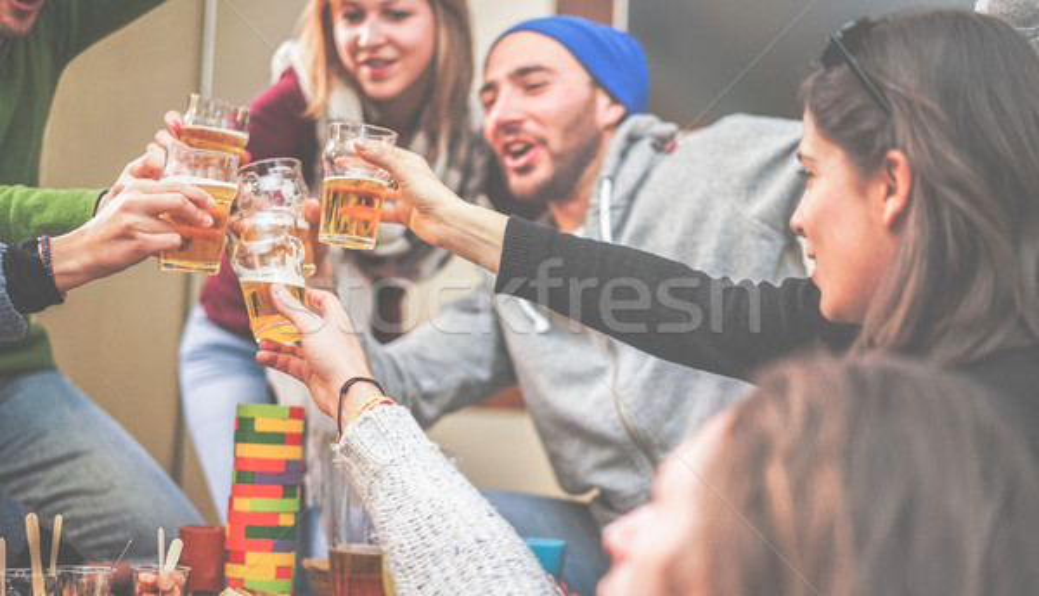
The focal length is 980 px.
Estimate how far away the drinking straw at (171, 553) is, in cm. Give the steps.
Opposite edges: (180, 538), (165, 572)
True size: about 3.6 cm
Apparent size = sqrt((180 - 165)^2 + (572 - 538)^2) = 37 px
Distance from the camera = focal length * true size / apparent size = 980 * 3.6 / 37 = 95.4 cm
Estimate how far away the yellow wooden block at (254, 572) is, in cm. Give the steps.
Opposite edges: (225, 571), (277, 571)
True size: about 5.4 cm
Apparent size = 277 - 225 = 52 px
Distance from the camera = focal length * true size / apparent size = 980 * 5.4 / 52 = 101.8 cm
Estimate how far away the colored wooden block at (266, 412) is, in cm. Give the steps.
Opposite edges: (236, 410), (304, 412)
True size: about 7.4 cm
Apparent size = sqrt((304 - 236)^2 + (412 - 410)^2) = 68 px
Distance from the camera = focal length * true size / apparent size = 980 * 7.4 / 68 = 106.6 cm
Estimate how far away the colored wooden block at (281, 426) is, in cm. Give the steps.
Opposite edges: (254, 424), (303, 426)
True size: about 5.3 cm
Apparent size = sqrt((303 - 254)^2 + (426 - 424)^2) = 49 px
Distance from the camera = focal length * true size / apparent size = 980 * 5.3 / 49 = 106.0 cm
